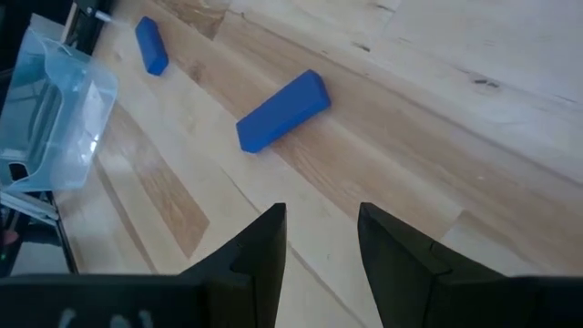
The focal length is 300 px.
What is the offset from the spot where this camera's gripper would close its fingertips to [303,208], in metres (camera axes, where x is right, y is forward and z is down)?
(-0.004, 0.095, 0.011)

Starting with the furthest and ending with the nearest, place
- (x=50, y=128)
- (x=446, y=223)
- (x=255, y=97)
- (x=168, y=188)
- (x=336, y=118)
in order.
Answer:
(x=50, y=128)
(x=168, y=188)
(x=255, y=97)
(x=336, y=118)
(x=446, y=223)

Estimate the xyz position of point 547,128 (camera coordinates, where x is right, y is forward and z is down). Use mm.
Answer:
(114, 132, -17)

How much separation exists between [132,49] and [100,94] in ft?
0.246

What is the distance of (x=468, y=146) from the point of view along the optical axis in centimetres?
15.0

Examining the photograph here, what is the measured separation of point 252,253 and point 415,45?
0.160 m

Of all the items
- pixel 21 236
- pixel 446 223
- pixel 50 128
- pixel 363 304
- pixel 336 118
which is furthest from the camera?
pixel 21 236

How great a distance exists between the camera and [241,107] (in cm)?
25.4

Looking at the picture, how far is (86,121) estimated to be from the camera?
1.312 ft

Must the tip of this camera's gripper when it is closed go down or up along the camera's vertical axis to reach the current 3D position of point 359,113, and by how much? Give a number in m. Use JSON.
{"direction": "up", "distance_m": 0.052}

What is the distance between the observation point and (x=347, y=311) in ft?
0.580

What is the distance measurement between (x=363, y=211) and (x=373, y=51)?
0.417 ft

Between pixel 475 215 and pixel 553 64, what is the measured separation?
0.077m

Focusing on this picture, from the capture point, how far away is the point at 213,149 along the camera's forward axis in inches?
10.59

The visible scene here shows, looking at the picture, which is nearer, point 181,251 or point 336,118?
point 336,118

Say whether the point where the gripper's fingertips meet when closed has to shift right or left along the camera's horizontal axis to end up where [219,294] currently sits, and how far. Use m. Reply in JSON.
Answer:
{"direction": "left", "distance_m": 0.021}

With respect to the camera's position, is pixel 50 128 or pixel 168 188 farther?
pixel 50 128

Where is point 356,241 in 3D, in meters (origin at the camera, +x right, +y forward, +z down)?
(0.038, 0.179, 0.046)

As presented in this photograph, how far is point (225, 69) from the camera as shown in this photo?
0.896 ft

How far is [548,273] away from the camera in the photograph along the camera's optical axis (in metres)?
0.126

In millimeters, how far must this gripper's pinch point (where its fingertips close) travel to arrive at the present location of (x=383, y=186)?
77

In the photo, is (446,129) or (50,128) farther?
(50,128)

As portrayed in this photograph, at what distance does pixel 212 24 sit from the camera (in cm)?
29.3

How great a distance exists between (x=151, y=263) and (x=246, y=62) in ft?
0.740

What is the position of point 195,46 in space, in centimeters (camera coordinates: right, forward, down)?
(-10.4, 30.7, -12.5)

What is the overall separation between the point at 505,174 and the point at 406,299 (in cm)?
10.6

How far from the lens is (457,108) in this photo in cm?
15.5
